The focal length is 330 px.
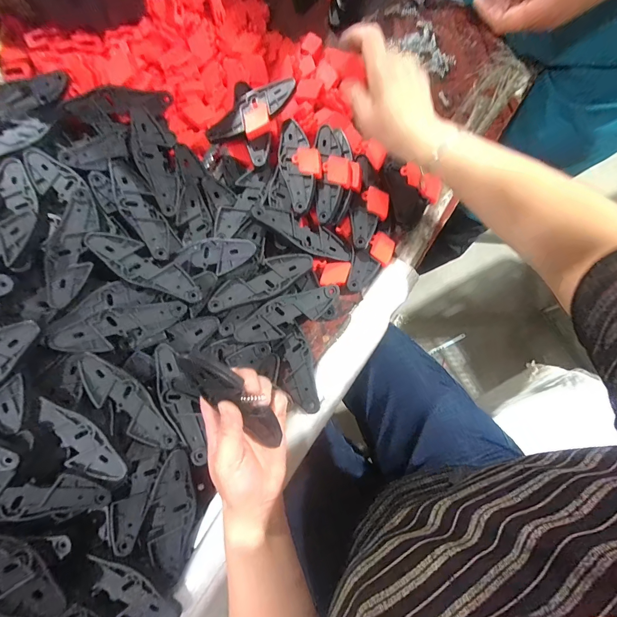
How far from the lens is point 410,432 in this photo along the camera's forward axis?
49.3 centimetres

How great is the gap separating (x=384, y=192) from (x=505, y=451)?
38.9 cm

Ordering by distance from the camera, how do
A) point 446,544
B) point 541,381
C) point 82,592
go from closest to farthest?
1. point 446,544
2. point 82,592
3. point 541,381

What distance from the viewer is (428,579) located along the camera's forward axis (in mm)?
222

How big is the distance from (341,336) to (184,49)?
429 mm

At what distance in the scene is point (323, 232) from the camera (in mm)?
399

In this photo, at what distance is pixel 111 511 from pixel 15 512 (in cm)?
7.4

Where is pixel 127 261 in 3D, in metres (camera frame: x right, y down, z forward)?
(-0.189, -0.050, 0.343)

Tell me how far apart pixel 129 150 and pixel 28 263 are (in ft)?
0.542

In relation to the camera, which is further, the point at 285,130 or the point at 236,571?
the point at 285,130

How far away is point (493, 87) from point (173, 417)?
0.601 m

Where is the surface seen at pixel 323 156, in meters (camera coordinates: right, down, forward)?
(0.019, -0.187, 0.403)

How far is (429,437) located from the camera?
48.1 centimetres

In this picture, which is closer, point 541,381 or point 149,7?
point 149,7

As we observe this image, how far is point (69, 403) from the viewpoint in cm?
32.7

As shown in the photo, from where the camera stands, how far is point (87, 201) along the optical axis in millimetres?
343

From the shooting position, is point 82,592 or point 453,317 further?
point 453,317

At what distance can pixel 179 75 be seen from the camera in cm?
43.5

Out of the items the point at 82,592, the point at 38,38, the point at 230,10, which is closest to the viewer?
the point at 82,592

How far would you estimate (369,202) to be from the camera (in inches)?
15.93

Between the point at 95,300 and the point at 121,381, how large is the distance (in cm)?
8.9

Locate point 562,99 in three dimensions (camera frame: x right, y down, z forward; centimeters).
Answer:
(35.7, -29.4, 46.1)

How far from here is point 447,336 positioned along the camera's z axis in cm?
109.0
